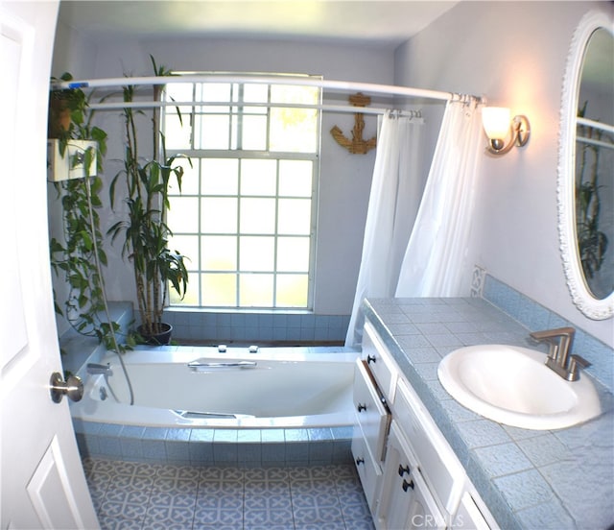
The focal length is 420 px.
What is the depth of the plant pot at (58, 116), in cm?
179.8
